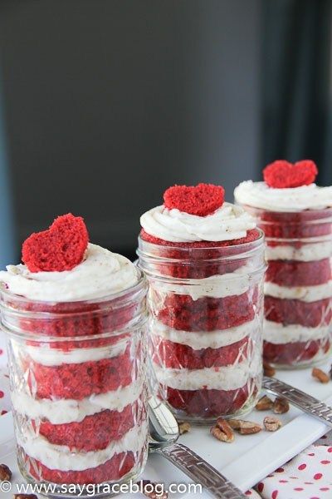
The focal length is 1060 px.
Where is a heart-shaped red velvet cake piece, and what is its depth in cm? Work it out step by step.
Position in the image: (56, 245)
Edge pixels: (26, 264), (85, 228)
Apparent size = √((85 - 26)² + (264 - 228)²) = 69 px
Physical size ≈ 3.4 cm
Distance = focal length × physical size / apparent size = 1060 × 3.4 / 69 = 52.2 cm
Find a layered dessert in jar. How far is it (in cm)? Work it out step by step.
Position in the image: (204, 302)
Edge pixels: (196, 185), (212, 417)
Apparent size = √((212 - 196)² + (417 - 185)²) = 233 px
Physical size ≈ 12.6 cm
Distance = focal length × physical size / apparent size = 1060 × 12.6 / 233 = 57.3 cm
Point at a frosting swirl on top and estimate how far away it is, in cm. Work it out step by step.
Position in the image: (197, 224)
Edge pixels: (141, 224), (255, 224)
Apparent size = 255 - 141 = 114 px
Physical size ≈ 6.2 cm
Distance = focal length × physical size / apparent size = 1060 × 6.2 / 114 = 57.6 cm
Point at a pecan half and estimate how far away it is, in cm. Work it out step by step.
Position in the image: (245, 427)
Edge pixels: (228, 422), (261, 430)
Apparent size = √((261 - 228)² + (430 - 422)²) = 34 px
Physical size ≈ 1.8 cm
Distance = focal length × physical size / apparent size = 1060 × 1.8 / 34 = 56.1 cm
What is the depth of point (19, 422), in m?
0.526
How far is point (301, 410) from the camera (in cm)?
59.6
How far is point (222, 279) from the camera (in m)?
0.572
